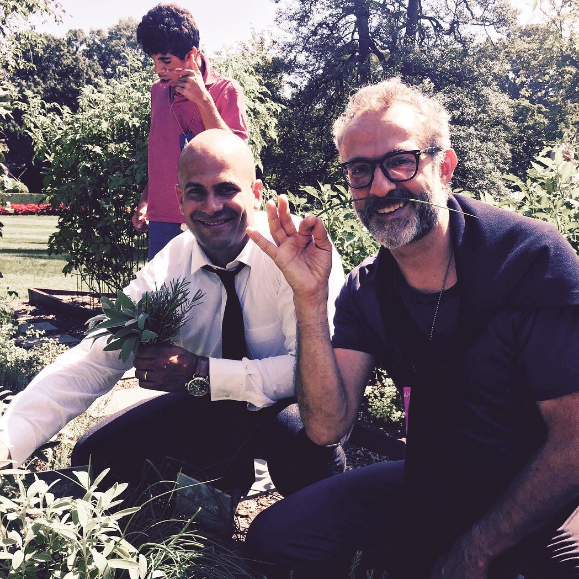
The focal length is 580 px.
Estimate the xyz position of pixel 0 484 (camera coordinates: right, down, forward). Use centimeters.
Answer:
(-100, 68, 202)

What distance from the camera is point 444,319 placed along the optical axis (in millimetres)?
2020

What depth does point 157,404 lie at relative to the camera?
265 cm

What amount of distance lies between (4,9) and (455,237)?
11678 mm

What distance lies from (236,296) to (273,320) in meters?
0.20

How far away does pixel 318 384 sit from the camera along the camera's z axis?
211 cm

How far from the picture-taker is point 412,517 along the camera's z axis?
6.76 feet

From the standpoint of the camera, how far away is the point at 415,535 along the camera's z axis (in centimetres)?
205

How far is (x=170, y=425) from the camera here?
8.42 feet

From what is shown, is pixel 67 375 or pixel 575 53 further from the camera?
pixel 575 53

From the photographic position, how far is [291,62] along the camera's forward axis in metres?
21.9

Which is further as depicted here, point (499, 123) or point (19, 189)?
point (499, 123)

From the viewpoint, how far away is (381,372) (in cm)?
392

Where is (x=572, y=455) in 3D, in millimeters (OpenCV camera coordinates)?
(825, 485, 1706)

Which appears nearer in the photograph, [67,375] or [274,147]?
[67,375]

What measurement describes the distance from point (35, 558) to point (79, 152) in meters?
6.29

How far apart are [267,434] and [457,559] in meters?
0.87

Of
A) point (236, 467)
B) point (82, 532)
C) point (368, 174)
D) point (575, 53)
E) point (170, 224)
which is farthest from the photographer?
point (575, 53)

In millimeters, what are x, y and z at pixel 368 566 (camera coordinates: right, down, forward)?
(294, 1024, 2161)

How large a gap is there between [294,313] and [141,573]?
1244 millimetres

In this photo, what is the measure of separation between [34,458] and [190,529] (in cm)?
89

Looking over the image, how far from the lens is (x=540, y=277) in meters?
1.76

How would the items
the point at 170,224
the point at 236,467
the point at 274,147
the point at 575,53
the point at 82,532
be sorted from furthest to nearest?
1. the point at 274,147
2. the point at 575,53
3. the point at 170,224
4. the point at 236,467
5. the point at 82,532
